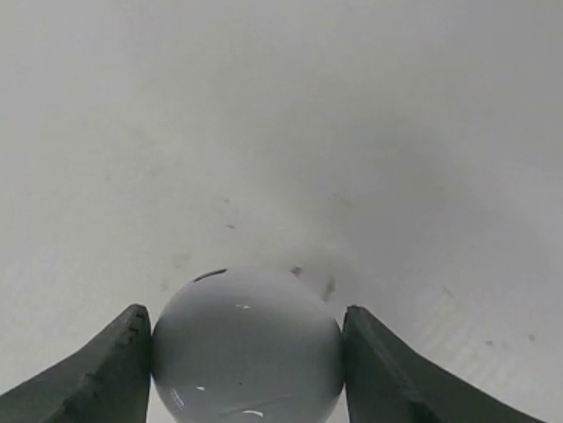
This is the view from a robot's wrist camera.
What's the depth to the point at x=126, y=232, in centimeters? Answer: It's 26.6 centimeters away.
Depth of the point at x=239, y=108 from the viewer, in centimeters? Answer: Maybe 26.3 centimeters.
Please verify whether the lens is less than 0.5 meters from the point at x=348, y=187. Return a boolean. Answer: true
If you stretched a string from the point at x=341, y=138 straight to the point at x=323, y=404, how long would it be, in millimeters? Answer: About 144 millimeters, straight-line.
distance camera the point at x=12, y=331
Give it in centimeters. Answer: I'd estimate 27.0 centimeters.
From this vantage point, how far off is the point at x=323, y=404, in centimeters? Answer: I'd say 13.5 centimeters.
